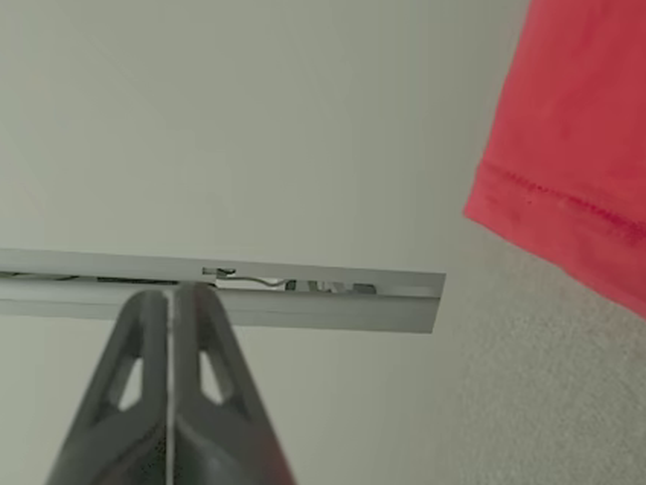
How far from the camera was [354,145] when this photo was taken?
0.73m

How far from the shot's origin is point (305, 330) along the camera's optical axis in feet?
2.67

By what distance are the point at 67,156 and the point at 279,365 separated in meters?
0.32

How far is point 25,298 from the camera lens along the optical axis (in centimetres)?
74.7

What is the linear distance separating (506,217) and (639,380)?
0.09 meters

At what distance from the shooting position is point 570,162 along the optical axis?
210 mm

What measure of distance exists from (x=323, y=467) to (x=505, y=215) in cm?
71.1

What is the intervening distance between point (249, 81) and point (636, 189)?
53.6 centimetres

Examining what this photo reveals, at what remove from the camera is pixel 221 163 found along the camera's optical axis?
2.366 ft

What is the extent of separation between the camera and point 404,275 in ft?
2.65

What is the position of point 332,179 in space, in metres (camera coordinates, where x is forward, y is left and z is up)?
(0.747, -0.007, 0.061)

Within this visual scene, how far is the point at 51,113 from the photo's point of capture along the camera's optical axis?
0.67 metres

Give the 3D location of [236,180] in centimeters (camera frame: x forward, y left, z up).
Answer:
(73.1, 8.5, 6.0)

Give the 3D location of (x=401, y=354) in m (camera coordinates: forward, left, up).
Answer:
(0.842, -0.079, -0.120)

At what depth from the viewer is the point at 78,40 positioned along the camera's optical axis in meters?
0.65

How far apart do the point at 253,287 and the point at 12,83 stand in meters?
0.32

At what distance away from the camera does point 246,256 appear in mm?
770
